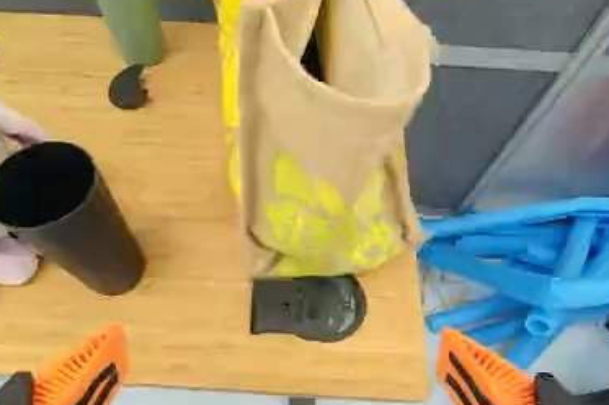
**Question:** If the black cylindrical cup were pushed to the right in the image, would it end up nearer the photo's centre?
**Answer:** Yes

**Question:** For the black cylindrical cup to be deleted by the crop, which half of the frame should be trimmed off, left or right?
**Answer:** Left

